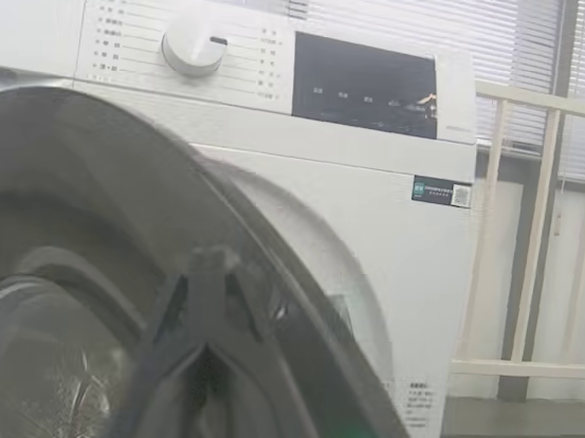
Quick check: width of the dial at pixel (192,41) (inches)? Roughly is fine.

2in

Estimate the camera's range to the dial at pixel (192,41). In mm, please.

426mm

